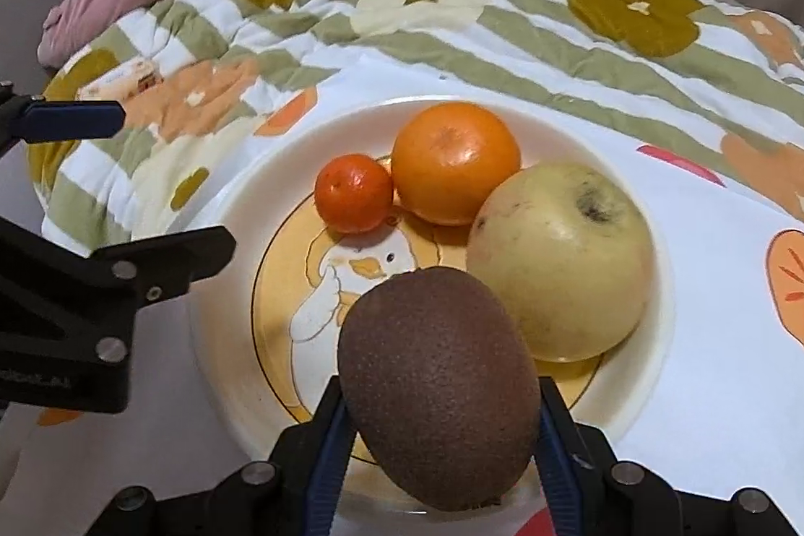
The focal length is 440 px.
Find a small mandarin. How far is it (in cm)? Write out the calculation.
Position in the image: (354, 192)
Opposite edges: (315, 207), (392, 181)
Size in the image = sqrt((392 - 315)^2 + (207 - 181)^2) = 81 px
Actual size ≈ 3.6 cm
Distance = focal length * actual size / size in the image = 440 * 3.6 / 81 = 19.6 cm
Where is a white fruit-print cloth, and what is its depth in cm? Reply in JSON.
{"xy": [762, 288], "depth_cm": 18.8}
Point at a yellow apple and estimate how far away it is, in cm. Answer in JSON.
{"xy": [563, 263], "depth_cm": 13.1}
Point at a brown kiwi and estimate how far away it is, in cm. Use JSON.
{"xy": [441, 389], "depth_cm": 9.2}
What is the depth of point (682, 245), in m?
0.20
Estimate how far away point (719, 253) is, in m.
0.20
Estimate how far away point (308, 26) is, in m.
0.69
